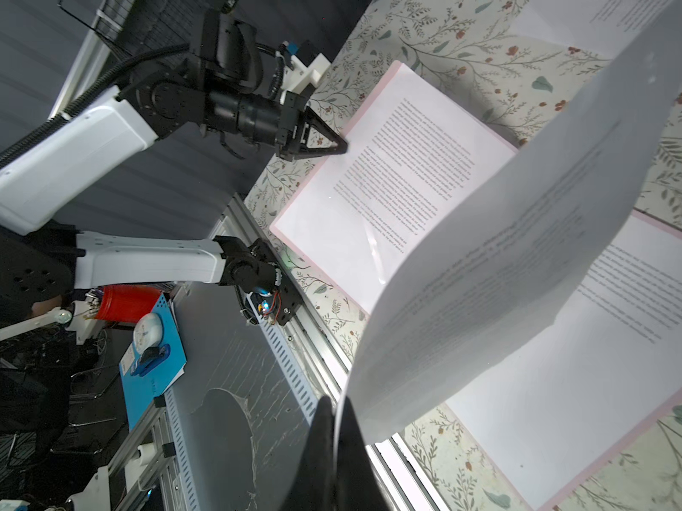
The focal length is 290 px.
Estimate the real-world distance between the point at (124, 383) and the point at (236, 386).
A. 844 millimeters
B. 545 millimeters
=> B
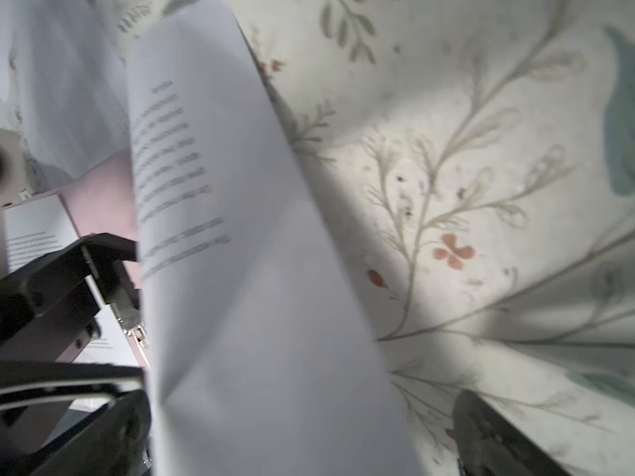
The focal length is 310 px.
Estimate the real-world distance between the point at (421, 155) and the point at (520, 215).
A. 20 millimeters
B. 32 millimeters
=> B
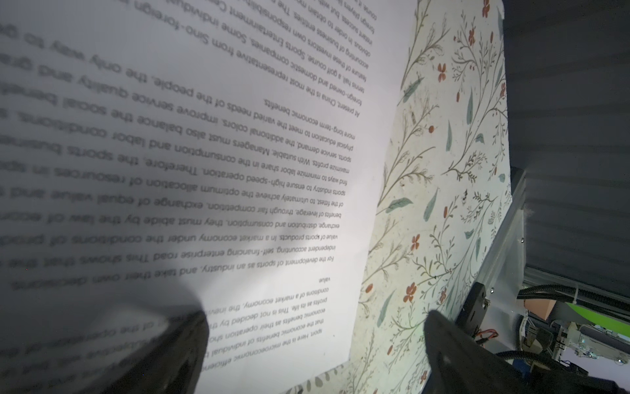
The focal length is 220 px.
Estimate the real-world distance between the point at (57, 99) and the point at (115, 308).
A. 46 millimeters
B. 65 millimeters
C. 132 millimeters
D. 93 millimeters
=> B
